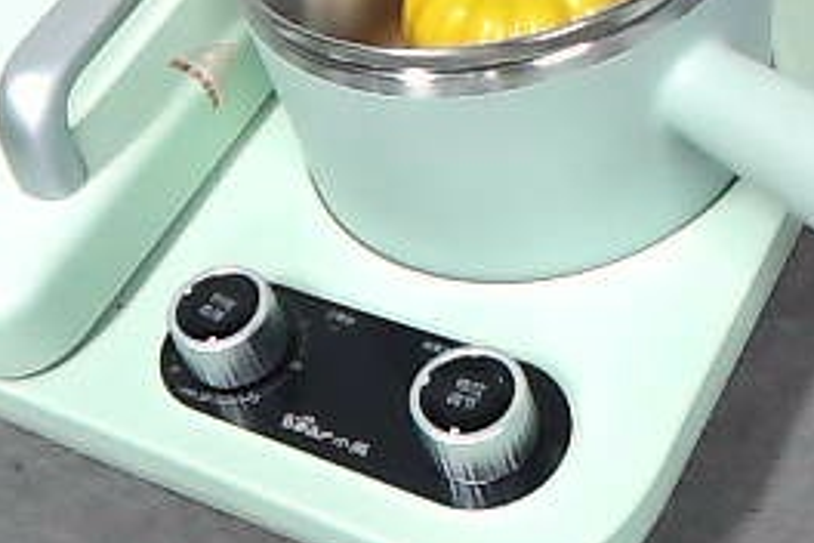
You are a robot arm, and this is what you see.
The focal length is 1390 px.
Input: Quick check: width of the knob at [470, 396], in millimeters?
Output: My estimate is 33 mm.
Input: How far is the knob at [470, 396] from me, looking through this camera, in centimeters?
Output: Roughly 37.7 cm from the viewpoint.
